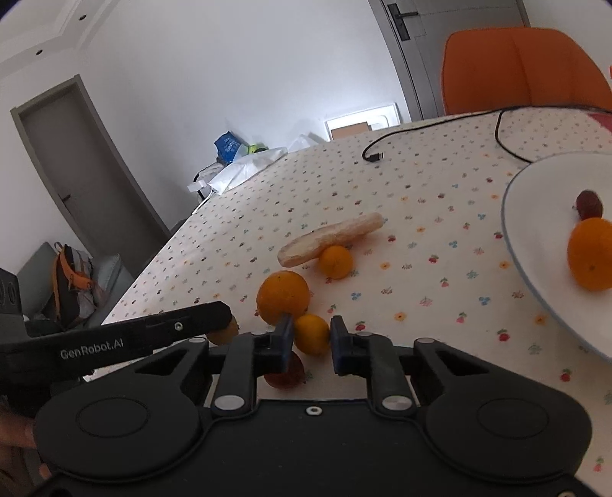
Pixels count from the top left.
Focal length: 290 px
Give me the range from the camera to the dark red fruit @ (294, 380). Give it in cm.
approximately 15.2 cm
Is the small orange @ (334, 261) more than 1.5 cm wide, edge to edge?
yes
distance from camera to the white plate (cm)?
approximately 14.7 cm
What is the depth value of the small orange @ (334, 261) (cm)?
approximately 20.8 cm
